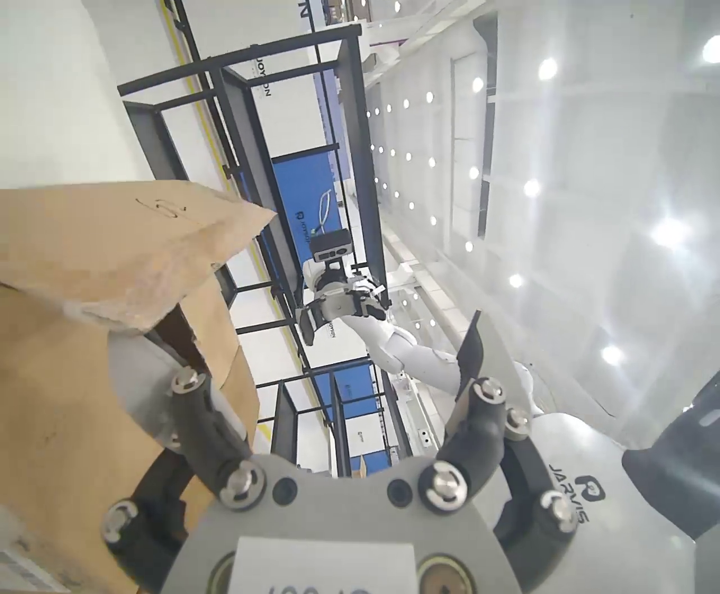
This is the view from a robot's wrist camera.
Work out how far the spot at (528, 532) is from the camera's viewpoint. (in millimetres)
Roughly 58mm from the viewpoint.
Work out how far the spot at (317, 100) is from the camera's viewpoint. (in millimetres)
Roughly 2444mm from the viewpoint.
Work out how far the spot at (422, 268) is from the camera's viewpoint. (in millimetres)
Roughly 6410mm from the viewpoint.
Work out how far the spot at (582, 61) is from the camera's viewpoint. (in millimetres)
Roughly 3168mm from the viewpoint.
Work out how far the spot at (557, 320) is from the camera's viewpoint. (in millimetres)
Roughly 4590mm from the viewpoint.
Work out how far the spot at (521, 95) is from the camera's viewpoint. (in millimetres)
Roughly 3859mm from the viewpoint.
